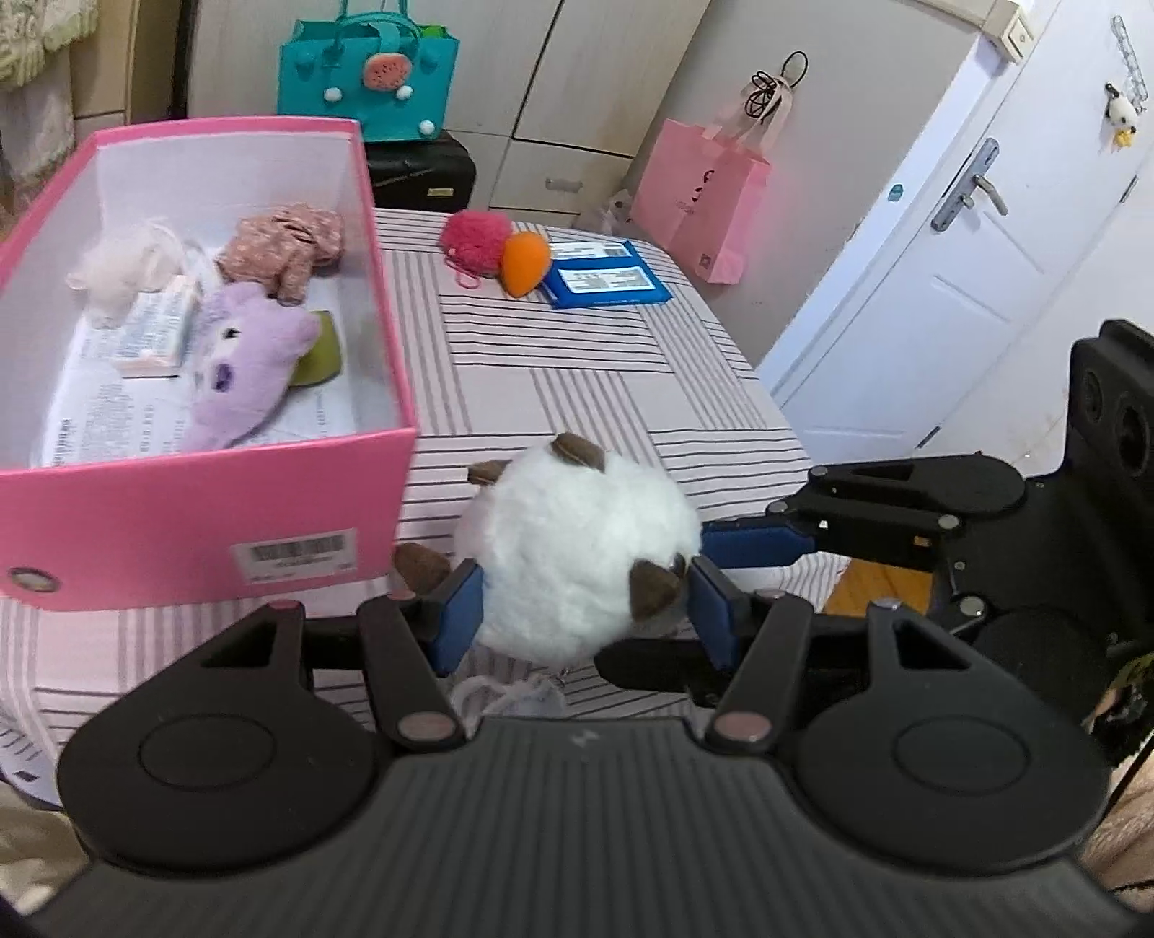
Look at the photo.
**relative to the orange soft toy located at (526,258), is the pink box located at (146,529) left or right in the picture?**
Left

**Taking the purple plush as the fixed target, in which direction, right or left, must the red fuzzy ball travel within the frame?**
Left

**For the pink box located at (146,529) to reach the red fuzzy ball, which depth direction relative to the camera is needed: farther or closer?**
Farther

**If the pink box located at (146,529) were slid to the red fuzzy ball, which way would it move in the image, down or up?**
Up

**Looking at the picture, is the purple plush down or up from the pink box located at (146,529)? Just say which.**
Up

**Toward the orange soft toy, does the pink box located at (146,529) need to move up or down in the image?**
Up

